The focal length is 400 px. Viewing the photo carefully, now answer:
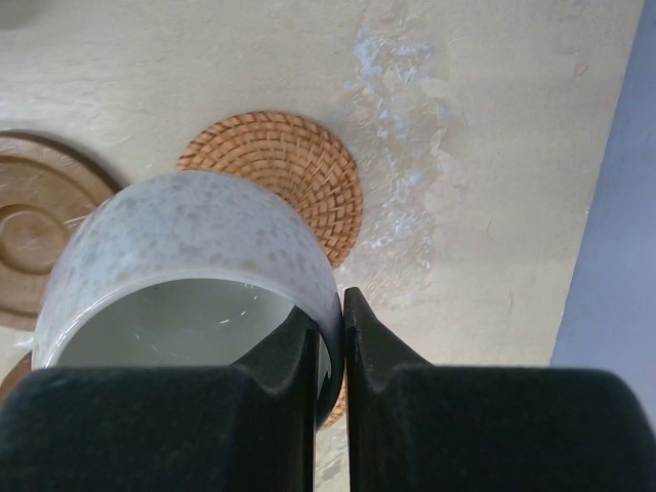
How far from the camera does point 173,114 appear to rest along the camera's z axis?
0.670ft

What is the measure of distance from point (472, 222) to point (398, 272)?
0.056 metres

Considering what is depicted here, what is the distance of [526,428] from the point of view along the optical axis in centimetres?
3.2

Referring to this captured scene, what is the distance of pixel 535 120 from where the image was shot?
0.234m

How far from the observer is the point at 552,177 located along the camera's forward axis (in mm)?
250

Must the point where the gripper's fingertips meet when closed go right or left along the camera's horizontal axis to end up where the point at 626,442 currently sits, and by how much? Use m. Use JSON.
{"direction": "right", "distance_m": 0.024}

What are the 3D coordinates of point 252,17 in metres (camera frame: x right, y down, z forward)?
(-0.040, -0.113, 0.193)

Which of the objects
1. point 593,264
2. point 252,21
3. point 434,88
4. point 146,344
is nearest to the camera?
point 146,344

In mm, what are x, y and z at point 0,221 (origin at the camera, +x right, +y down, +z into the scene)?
(-174, -15, 207)

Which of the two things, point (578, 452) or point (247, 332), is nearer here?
point (578, 452)

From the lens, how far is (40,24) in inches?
7.16

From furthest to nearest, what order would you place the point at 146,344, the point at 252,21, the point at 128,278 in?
1. the point at 252,21
2. the point at 146,344
3. the point at 128,278

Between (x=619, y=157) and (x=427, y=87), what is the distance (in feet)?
0.450

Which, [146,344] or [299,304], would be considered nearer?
[299,304]

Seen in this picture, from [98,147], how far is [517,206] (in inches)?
9.58

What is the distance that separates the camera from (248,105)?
208 millimetres

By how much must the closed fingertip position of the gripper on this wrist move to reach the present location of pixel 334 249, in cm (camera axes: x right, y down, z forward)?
(0.1, -1.7, 9.2)

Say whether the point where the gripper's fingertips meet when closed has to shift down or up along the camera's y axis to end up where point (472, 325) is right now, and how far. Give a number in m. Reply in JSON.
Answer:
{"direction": "down", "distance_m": 0.037}

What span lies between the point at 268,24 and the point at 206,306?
139 millimetres

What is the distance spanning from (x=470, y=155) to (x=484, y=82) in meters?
0.040

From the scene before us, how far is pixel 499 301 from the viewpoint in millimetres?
281

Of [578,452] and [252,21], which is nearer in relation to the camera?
[578,452]

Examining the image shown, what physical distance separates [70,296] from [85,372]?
0.248ft

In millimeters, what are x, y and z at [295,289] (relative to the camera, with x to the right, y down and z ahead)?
(-10, 10, 107)

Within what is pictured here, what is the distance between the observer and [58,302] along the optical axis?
9.9 cm

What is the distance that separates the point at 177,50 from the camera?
0.194m

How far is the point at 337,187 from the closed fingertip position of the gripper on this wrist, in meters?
0.093
